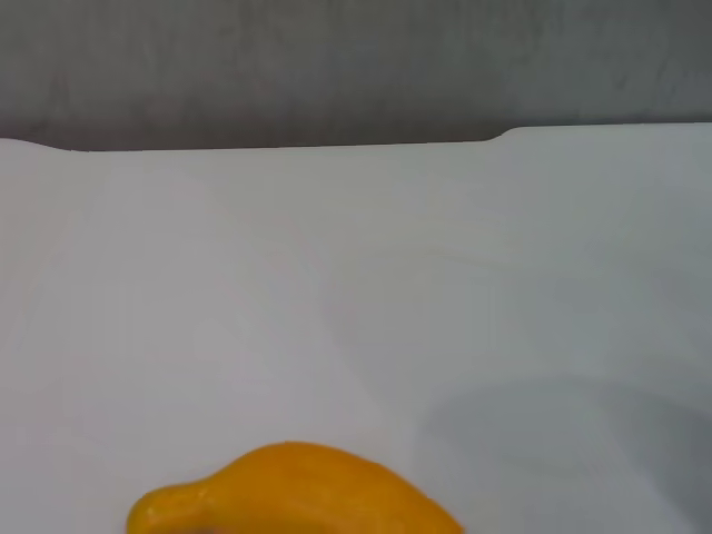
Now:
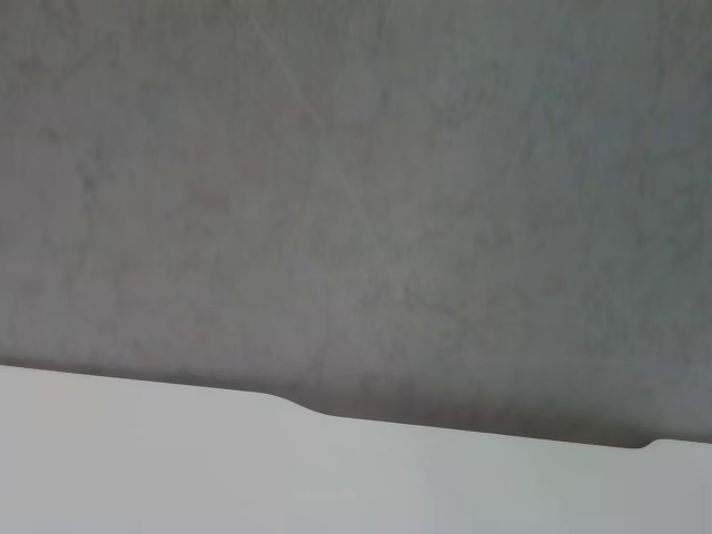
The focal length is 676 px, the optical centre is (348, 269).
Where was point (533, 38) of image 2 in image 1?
out of view
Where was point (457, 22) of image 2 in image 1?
out of view
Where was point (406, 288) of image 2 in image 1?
out of view
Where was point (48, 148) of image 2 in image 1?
out of view
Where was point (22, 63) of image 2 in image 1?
out of view
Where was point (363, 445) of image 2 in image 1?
[127, 176]
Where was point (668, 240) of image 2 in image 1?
out of view
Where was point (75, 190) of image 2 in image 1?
out of view
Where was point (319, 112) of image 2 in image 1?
out of view
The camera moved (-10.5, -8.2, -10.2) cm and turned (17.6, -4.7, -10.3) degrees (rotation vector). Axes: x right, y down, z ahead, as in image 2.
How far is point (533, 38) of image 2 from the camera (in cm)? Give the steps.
In image 1: out of view, so can't triangulate
Depth: about 46.1 cm
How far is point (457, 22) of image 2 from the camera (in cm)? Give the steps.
In image 1: out of view, so can't triangulate
Depth: about 44.4 cm
